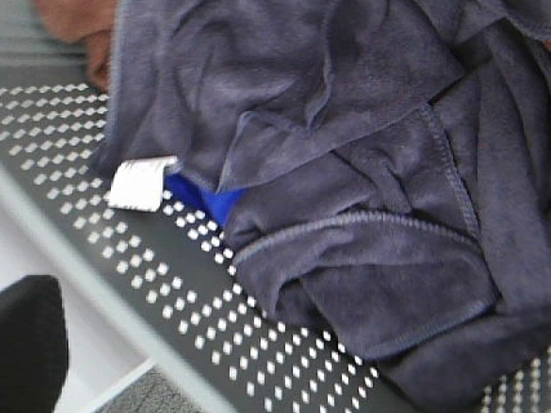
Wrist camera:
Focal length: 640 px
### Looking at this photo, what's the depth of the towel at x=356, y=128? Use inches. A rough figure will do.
13 inches

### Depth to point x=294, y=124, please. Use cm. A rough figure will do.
35 centimetres

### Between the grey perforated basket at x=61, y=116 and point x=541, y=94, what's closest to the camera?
point x=541, y=94

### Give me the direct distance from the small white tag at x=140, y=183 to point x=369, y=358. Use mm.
147 millimetres

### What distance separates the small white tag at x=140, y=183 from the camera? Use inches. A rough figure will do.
13 inches

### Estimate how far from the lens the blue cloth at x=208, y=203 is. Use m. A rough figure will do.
0.37 metres

